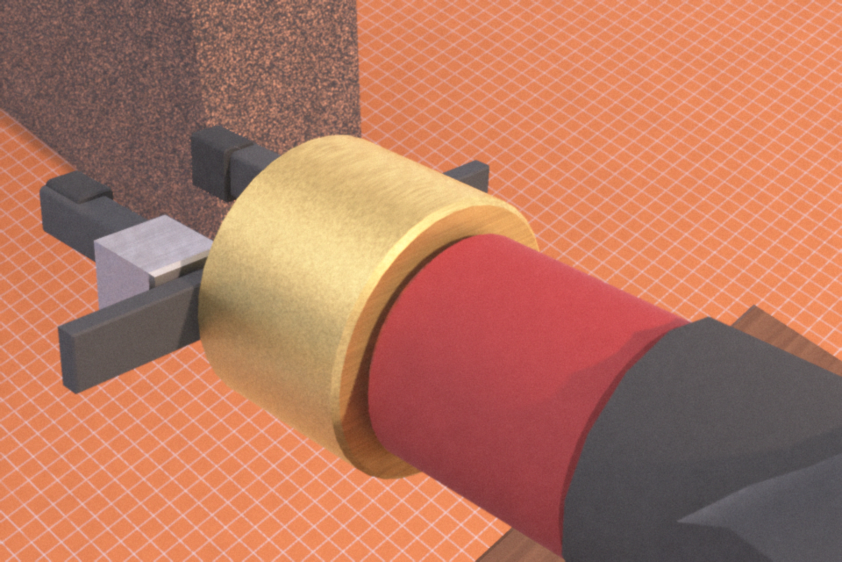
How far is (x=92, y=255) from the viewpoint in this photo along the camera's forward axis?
0.372 m

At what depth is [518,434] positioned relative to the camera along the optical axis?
0.940ft

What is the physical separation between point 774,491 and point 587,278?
0.076 meters

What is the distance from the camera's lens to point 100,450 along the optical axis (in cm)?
155.1

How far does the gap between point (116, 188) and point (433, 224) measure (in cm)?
150.5

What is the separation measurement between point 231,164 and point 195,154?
1.4cm

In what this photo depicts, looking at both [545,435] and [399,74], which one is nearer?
[545,435]

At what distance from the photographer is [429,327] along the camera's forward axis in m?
0.304

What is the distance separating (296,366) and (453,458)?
1.61 inches

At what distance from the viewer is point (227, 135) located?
0.410 m

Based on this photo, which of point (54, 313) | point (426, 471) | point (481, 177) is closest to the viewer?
point (426, 471)

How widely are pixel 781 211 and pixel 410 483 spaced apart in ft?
1.953

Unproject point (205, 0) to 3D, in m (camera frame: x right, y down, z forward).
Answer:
(-0.204, -0.266, 1.402)

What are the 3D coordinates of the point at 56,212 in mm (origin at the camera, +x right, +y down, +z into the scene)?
(-93, -17, 378)

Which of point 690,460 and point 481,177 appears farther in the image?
point 481,177

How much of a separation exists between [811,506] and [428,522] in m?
1.276

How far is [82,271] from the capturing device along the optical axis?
67.64 inches

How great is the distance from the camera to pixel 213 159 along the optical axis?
0.406m

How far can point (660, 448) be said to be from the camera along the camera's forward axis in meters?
0.266

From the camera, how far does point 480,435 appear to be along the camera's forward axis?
11.54 inches

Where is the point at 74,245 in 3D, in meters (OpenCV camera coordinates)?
(-0.088, -0.009, 0.377)

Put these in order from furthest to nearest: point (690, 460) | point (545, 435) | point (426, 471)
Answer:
1. point (426, 471)
2. point (545, 435)
3. point (690, 460)

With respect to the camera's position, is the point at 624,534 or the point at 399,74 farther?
the point at 399,74
